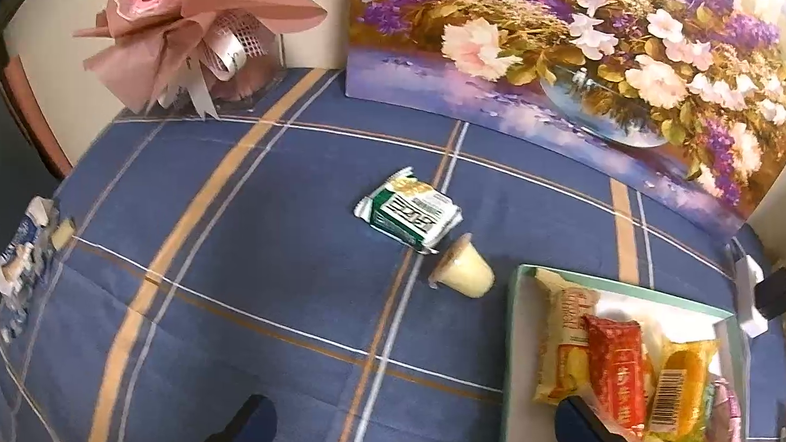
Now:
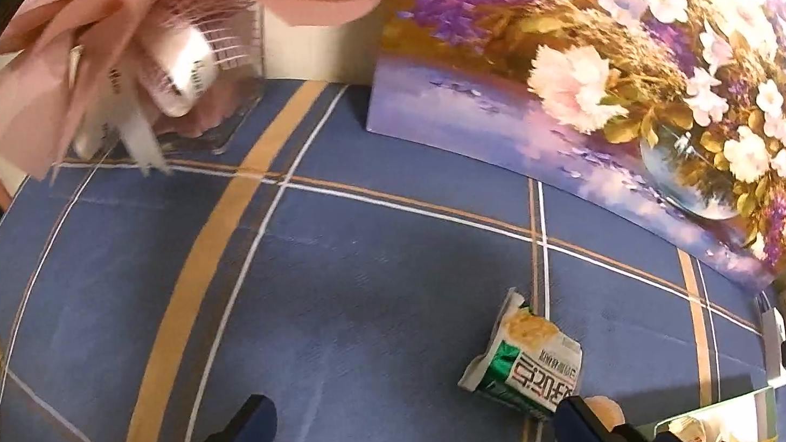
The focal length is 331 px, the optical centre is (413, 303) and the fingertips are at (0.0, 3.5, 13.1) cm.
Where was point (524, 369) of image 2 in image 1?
[396, 204]
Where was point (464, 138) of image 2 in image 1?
[406, 95]
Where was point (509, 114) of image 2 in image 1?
[434, 74]
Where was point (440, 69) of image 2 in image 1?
[385, 51]
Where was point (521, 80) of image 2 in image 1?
[438, 50]
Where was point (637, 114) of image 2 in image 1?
[530, 59]
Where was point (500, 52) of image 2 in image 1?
[419, 34]
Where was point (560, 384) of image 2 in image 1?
[425, 217]
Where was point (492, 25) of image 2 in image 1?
[412, 18]
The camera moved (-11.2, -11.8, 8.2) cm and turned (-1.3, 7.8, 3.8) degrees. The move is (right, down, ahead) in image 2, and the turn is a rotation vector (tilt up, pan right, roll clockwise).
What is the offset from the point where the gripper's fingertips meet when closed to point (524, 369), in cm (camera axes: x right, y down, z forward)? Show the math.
Match in image 1: (396, 204)
Lens distortion: small
Corrected for the turn = (396, 204) rotated by (1.3, -7.8, -3.8) degrees = (343, 197)
Disparity in x = 343 - 524 = -181 px
Pixels from centre = 343 - 413 = -70 px
Depth = (focal length * move right - pixels from centre * move ahead) / disparity = (331 * (-11.2) - (-70) * 8.2) / (-181) = (-3707.2 - (-574)) / (-181) = -3133.2 / (-181) = 17.3 cm
Right of the camera: about 6.1 cm
Down from the camera: about 3.6 cm
From the fingertips = (right, down, depth) - fingertips = (6.1, 3.6, 17.3) - (0.0, 3.5, 13.1) = (6.1, 0.1, 4.2) cm
Would the fingertips close on that exact spot? no
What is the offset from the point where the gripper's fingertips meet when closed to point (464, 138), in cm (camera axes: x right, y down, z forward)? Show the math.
Match in image 1: (406, 95)
Lens distortion: too large to triangulate
Depth: about 24.8 cm
Right of the camera: about 4.2 cm
Down from the camera: about -13.6 cm
From the fingertips = (right, down, depth) - fingertips = (4.2, -13.6, 24.8) - (0.0, 3.5, 13.1) = (4.2, -17.1, 11.7) cm
Would the fingertips close on that exact spot? no
